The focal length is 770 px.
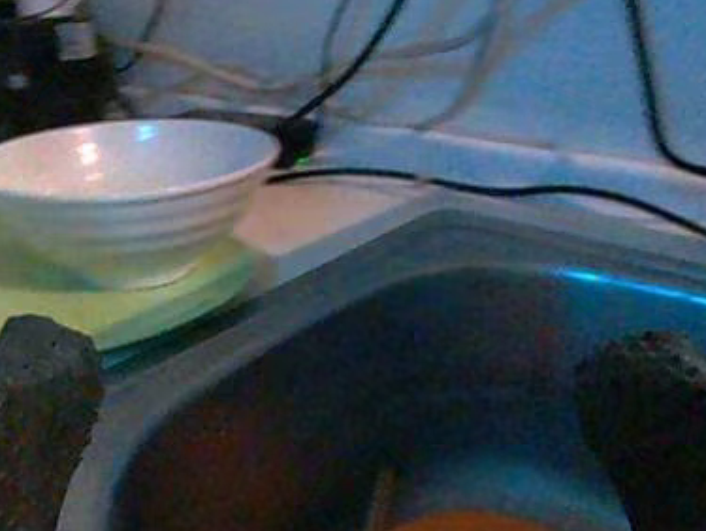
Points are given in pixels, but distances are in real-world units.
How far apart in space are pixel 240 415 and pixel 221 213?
96 millimetres

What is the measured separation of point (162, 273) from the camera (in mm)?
374

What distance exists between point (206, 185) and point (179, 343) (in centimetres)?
7.4

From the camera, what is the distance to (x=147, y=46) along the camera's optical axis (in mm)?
733

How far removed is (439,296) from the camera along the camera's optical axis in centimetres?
45.7

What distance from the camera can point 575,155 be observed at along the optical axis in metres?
0.53

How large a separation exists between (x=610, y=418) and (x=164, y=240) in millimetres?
285

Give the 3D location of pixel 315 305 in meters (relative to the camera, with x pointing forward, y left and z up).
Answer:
(0.400, 0.021, -0.022)

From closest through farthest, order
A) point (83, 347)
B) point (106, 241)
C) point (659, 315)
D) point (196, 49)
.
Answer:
1. point (83, 347)
2. point (106, 241)
3. point (659, 315)
4. point (196, 49)

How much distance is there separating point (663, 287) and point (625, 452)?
1.211 feet

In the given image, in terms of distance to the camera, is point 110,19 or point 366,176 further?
point 110,19

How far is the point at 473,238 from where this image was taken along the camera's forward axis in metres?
0.49

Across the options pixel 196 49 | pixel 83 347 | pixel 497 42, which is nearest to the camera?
pixel 83 347

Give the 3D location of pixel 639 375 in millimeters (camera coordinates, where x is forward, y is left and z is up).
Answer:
(92, -34, -13)

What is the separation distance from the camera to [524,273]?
1.516ft

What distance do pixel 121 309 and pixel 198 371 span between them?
65 millimetres

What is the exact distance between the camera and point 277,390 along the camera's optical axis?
366 millimetres

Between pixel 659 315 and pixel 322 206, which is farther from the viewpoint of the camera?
pixel 322 206

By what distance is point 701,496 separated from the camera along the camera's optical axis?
0.08 meters

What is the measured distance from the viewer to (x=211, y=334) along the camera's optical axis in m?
0.35

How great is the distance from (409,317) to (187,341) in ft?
0.49

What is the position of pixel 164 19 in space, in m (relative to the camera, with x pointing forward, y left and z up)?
(0.712, 0.180, 0.233)

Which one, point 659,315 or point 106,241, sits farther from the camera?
point 659,315
